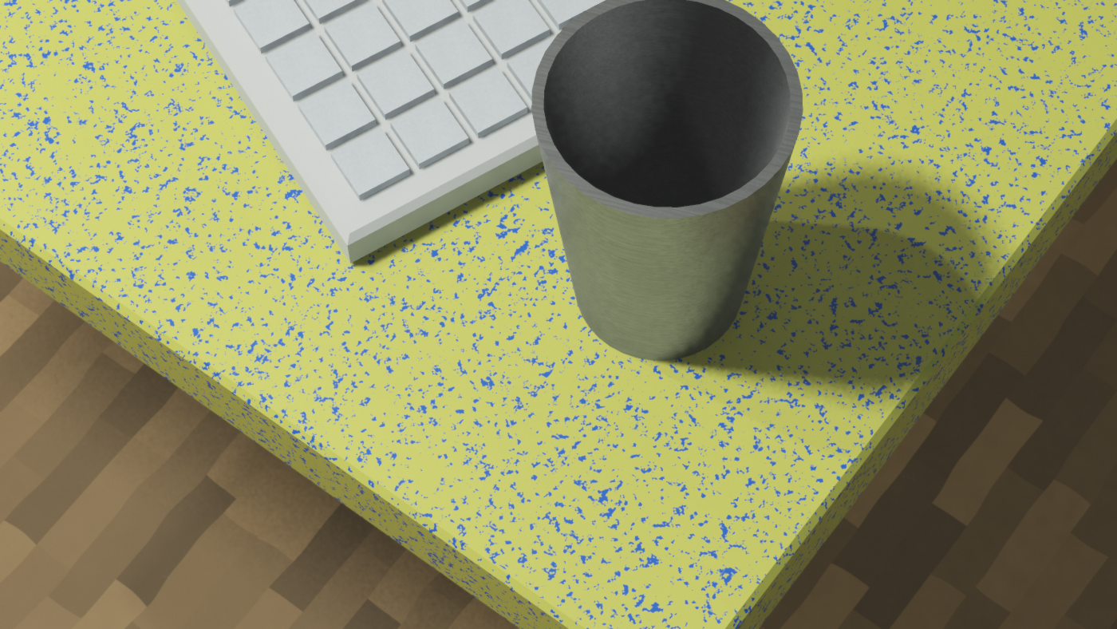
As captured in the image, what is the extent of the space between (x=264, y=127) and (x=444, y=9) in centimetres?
6.2

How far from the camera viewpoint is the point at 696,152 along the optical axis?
70.8cm

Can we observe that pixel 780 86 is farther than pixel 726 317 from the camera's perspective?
No

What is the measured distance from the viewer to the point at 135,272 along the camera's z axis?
2.406ft

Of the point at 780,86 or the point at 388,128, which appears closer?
the point at 780,86

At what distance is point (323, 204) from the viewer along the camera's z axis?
28.66 inches

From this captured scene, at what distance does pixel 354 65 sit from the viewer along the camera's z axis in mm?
745

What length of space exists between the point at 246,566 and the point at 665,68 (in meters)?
0.791

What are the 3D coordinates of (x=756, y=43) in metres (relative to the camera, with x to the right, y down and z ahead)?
(0.049, -0.068, 0.658)

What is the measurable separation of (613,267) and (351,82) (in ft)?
0.394

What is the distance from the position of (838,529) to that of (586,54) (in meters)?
0.797

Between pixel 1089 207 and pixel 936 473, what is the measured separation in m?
0.195

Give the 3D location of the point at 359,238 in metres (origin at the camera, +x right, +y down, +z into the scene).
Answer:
(-0.055, -0.021, 0.723)

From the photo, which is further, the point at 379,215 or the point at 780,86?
the point at 379,215

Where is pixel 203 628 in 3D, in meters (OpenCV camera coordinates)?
(-0.189, 0.167, 1.406)

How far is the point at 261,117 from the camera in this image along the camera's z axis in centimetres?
74.4

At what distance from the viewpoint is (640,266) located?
65.9cm

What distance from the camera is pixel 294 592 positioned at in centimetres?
141.5

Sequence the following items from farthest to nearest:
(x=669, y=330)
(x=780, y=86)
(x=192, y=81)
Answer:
(x=192, y=81) → (x=669, y=330) → (x=780, y=86)

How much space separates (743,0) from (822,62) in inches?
1.23

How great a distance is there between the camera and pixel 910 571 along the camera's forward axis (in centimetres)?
141.6

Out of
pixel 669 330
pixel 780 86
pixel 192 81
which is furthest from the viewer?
pixel 192 81

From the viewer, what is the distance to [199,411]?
1.466 meters
